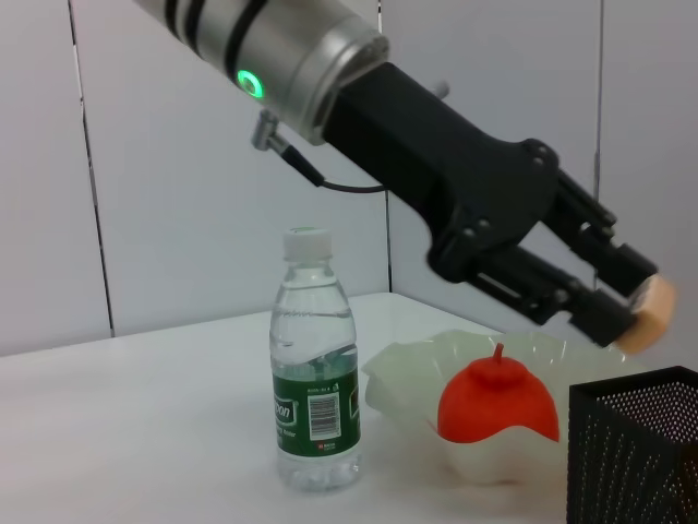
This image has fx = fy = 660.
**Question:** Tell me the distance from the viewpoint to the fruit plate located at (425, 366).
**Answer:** 57.4 centimetres

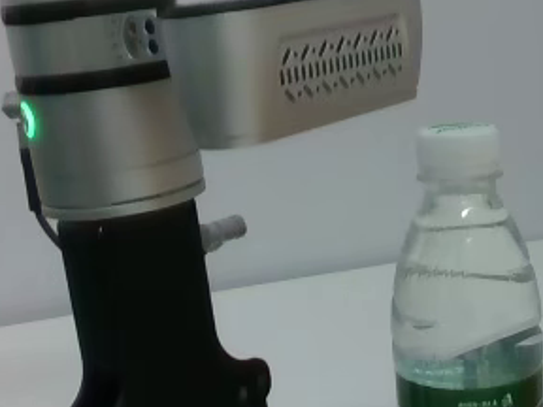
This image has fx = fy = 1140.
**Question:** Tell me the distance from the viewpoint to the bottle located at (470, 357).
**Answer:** 42.5 centimetres

